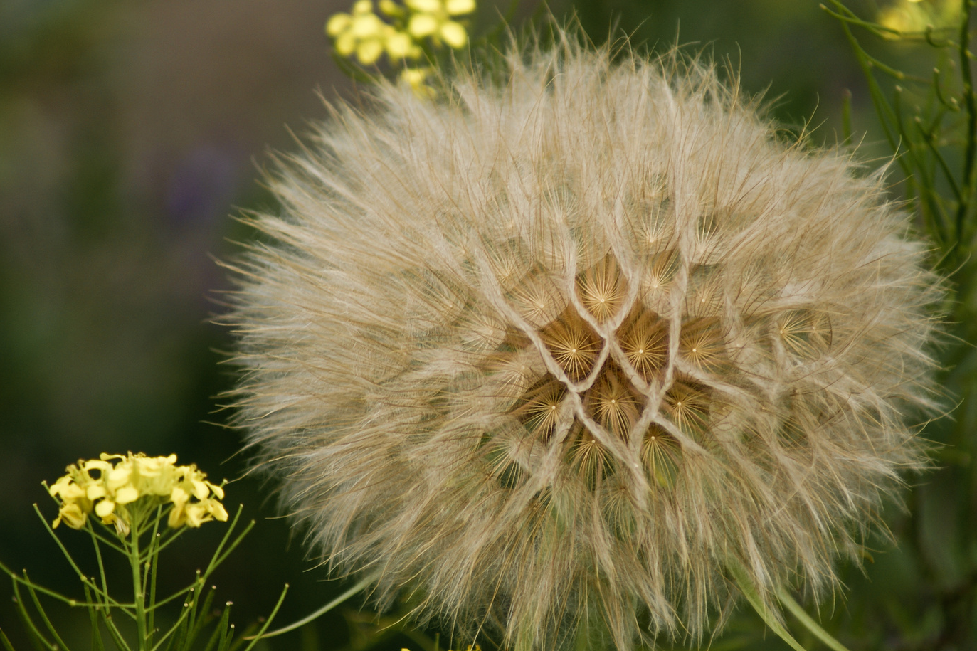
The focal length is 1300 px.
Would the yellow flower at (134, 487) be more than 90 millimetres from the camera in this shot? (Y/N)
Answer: Y
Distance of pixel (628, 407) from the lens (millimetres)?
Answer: 183
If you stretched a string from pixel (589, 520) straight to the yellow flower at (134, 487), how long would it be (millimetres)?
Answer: 61
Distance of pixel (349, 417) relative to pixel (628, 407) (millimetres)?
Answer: 42
